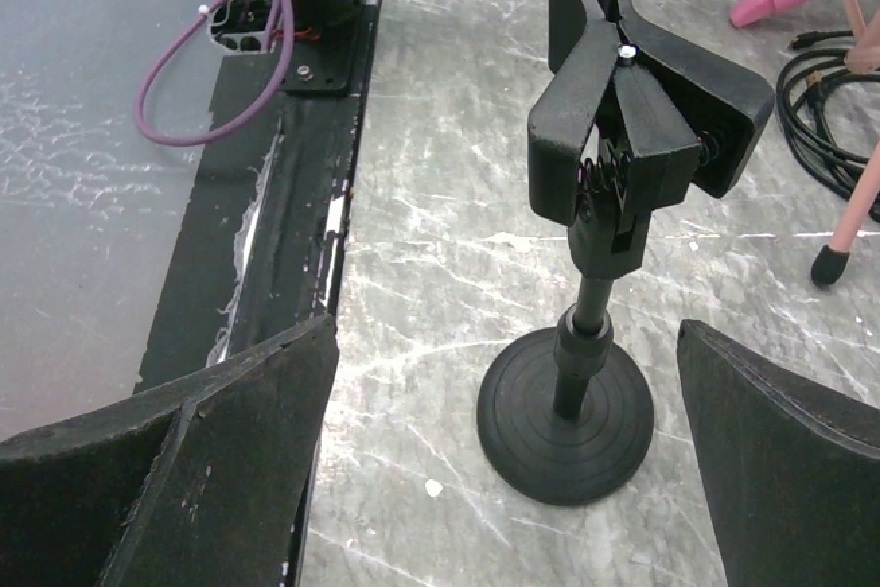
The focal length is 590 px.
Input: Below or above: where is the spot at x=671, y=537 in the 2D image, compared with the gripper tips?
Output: below
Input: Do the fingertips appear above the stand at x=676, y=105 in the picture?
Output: no
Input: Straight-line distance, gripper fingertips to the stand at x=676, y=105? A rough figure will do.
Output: 7 cm
